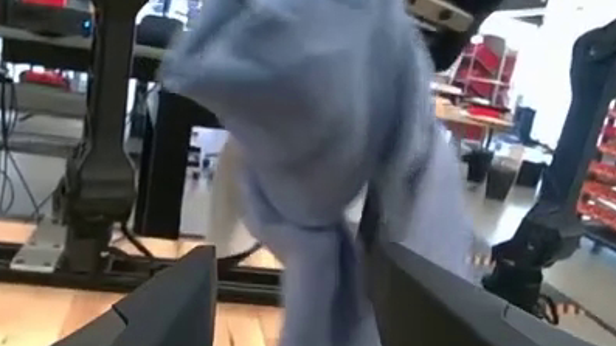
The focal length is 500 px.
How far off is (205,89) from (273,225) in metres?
0.06

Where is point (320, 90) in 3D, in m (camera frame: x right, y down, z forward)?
(0.003, -0.020, 0.122)

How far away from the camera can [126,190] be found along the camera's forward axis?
57.5cm

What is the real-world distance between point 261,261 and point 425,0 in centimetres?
55.9

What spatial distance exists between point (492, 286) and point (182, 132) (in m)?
0.67

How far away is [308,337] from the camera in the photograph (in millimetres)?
153

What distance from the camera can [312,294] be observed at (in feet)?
0.50

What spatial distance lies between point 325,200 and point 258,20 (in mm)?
56

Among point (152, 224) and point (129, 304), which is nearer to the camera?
point (129, 304)

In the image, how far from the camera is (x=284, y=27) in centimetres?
11.4

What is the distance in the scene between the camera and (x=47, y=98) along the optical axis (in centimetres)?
186.8

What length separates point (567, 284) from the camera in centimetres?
296.1

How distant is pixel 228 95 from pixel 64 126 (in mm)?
2044

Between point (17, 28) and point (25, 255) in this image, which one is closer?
point (25, 255)

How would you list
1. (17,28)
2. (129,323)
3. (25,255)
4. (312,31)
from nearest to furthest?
(129,323) < (312,31) < (25,255) < (17,28)

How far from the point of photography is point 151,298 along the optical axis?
0.07 meters

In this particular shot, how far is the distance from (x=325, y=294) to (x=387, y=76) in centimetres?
6.7

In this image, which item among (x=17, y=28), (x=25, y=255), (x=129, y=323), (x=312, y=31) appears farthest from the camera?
(x=17, y=28)

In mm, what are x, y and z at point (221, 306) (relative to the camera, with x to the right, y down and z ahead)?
(-112, 170, 630)

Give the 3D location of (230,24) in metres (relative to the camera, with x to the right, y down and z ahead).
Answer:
(-0.019, -0.035, 0.117)

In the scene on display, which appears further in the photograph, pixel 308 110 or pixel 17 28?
pixel 17 28

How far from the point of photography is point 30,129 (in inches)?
73.88

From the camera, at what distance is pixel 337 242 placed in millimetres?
155
